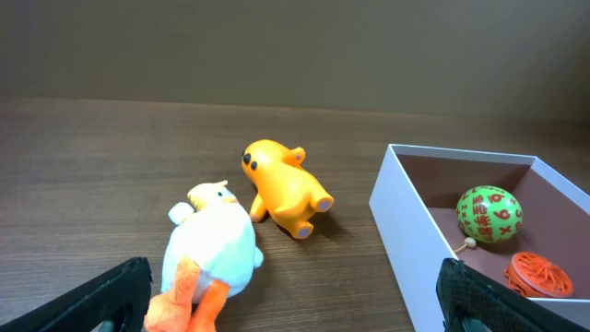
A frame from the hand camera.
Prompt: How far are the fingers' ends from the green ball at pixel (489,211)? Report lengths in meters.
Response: approx 0.311 m

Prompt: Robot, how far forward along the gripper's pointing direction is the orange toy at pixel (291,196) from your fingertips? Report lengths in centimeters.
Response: 19.1 cm or so.

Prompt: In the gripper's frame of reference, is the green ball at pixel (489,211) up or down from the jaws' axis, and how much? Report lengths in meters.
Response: It's 0.114 m down.

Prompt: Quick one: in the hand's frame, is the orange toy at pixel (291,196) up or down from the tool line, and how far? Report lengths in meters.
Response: It's 0.090 m down.

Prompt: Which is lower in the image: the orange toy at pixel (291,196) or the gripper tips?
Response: The gripper tips are lower in the image.

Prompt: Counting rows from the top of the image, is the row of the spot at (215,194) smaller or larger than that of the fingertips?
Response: The row number is smaller for the spot at (215,194).

